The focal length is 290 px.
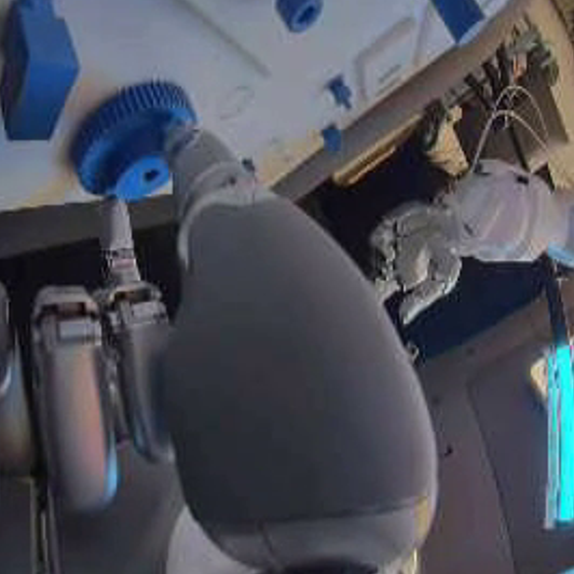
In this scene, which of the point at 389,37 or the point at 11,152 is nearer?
the point at 11,152

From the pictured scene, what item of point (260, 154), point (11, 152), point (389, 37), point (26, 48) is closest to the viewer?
point (26, 48)

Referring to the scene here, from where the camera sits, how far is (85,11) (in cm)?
5.1

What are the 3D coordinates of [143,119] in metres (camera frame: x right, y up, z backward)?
(-0.052, 0.052, -0.093)

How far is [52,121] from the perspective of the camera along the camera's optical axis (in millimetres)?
47

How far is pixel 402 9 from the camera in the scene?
0.506 ft

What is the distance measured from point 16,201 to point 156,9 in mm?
98

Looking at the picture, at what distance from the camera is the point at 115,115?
0.09 metres

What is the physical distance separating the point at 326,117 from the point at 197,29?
21.2 centimetres

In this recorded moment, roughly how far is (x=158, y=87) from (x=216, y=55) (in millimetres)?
29

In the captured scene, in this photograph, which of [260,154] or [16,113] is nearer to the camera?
[16,113]

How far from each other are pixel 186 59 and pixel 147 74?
17 millimetres

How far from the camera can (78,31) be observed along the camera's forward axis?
53 millimetres

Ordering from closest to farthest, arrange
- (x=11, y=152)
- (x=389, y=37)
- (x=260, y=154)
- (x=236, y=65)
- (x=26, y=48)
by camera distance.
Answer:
(x=26, y=48) < (x=11, y=152) < (x=236, y=65) < (x=389, y=37) < (x=260, y=154)

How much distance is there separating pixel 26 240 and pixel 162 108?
0.422 ft

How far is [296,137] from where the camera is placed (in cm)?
27.6

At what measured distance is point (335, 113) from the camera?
0.915ft

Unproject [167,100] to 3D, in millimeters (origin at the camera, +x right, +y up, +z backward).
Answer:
(-44, 59, -96)

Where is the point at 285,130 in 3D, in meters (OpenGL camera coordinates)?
(0.003, 0.109, -0.243)

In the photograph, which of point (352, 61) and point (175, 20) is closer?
point (175, 20)

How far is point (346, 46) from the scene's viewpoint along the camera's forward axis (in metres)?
0.16

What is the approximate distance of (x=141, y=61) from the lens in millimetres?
81
